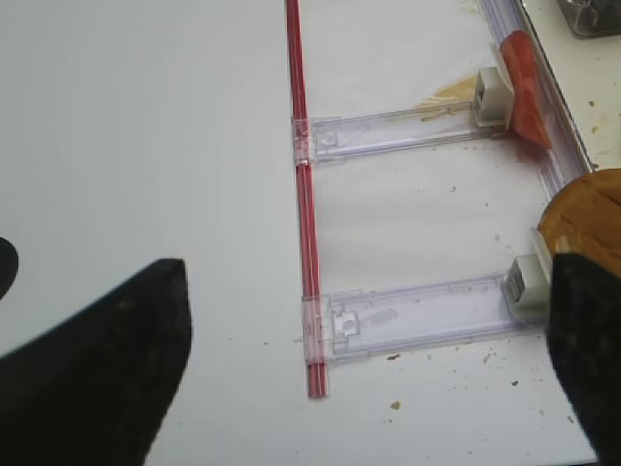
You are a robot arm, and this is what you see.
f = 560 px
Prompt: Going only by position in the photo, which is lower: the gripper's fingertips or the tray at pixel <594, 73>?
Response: the gripper's fingertips

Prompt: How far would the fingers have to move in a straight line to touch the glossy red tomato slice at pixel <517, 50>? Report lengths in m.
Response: 0.255

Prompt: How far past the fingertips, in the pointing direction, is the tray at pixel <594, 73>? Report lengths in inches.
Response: 10.5

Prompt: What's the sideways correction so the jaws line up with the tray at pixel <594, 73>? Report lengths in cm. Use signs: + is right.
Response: +15.4

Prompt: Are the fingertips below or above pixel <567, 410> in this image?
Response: above

